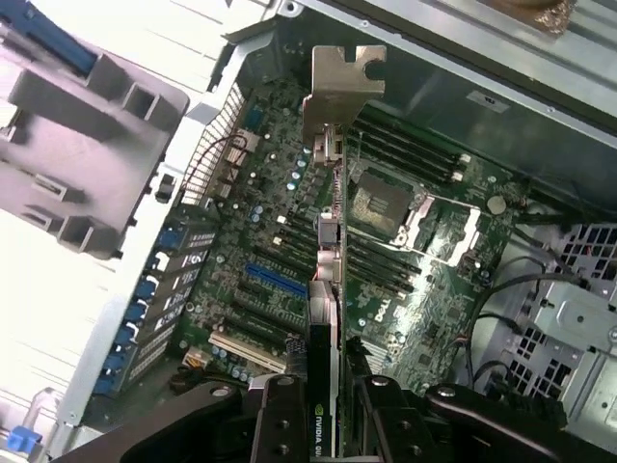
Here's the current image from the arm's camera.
Which is closer: the bent silver bracket at (348, 92), the blue strip at (275, 281)?
Answer: the bent silver bracket
In this picture, how far from the camera is the spot at (474, 226)?
Answer: 35.1 centimetres
Which is farther away in this picture, the spot at (46, 306) or the spot at (197, 414)?
Answer: the spot at (46, 306)
Any idea how far the bent silver bracket at (348, 92) is from the spot at (46, 306)?
Answer: 45.2 centimetres
What's the camera's distance to the gpu at (332, 288)?
Answer: 15.1 centimetres
Camera-to-spot at (490, 389) range?
Answer: 36.3 centimetres
distance from camera to the spot at (592, 165)?
Answer: 30.0 centimetres
At what distance from the camera does the spot at (340, 384) appear?
Answer: 13.2 centimetres
